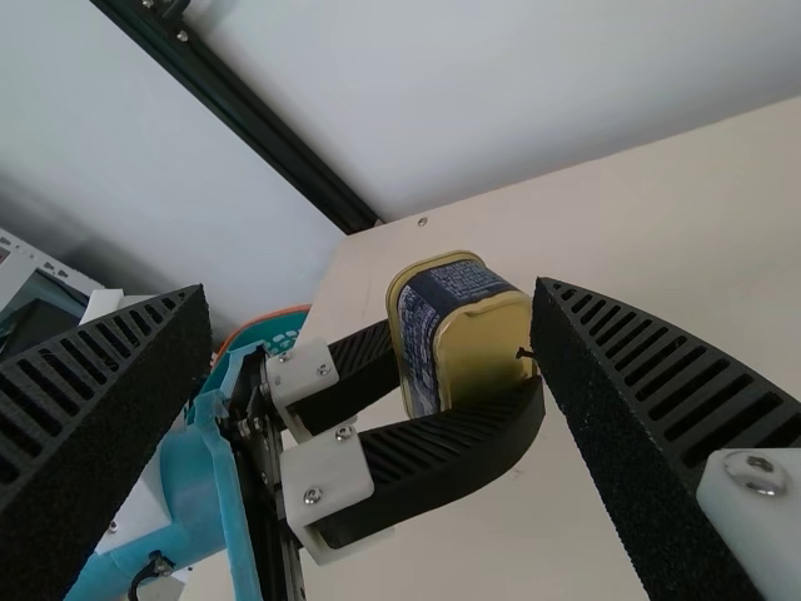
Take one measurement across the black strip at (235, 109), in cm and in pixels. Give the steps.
Physical size ≈ 5.2 cm
Edges: (224, 122), (252, 92)
Size in the image = √((252 − 224)² + (122 − 92)²) = 41 px
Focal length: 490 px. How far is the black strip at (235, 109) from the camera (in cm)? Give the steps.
Distance = focal length × physical size / size in the image = 490 × 5.2 / 41 = 62.1 cm
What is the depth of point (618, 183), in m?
0.453
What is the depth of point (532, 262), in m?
0.469
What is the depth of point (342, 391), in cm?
23.8
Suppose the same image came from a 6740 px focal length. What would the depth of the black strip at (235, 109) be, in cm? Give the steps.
Distance = focal length × physical size / size in the image = 6740 × 5.2 / 41 = 854.8 cm
